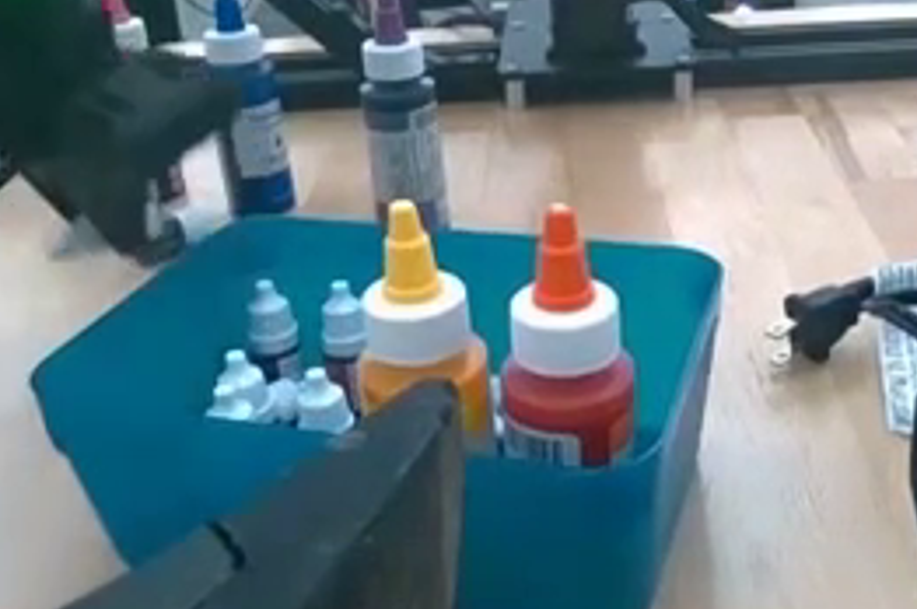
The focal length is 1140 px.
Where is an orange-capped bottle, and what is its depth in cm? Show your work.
Pixel: (425, 348)
Opposite edges: (365, 322), (470, 322)
Size in the image = 470 - 365 = 105 px
Physical size ≈ 2.6 cm
Distance from the camera = focal length * physical size / size in the image = 1140 * 2.6 / 105 = 28.2 cm
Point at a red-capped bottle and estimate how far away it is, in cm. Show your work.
Pixel: (565, 379)
Opposite edges: (568, 208), (568, 463)
Size in the image = 463 - 208 = 255 px
Physical size ≈ 6.1 cm
Distance from the camera = focal length * physical size / size in the image = 1140 * 6.1 / 255 = 27.3 cm
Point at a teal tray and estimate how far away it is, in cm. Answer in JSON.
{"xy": [565, 526], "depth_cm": 27.7}
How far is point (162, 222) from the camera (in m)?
0.550
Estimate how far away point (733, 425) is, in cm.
40.0
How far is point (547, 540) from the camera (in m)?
0.281
